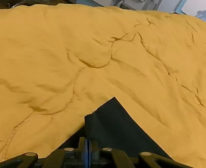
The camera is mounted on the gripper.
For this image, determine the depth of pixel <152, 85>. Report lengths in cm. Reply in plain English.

The distance between the lens and pixel <152, 85> is 31.1 cm.

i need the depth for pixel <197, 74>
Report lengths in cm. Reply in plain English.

Looking through the camera, pixel <197, 74> is about 45.7 cm away.

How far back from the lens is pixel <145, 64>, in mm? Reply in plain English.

Pixel <145, 64> has a depth from the camera of 346 mm.

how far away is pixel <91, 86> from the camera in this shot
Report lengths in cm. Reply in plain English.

Pixel <91, 86> lies at roughly 25.1 cm from the camera.

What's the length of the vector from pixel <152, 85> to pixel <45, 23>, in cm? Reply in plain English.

Taking depth into account, pixel <152, 85> and pixel <45, 23> are 21.2 cm apart.

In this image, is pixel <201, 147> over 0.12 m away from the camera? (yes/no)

yes

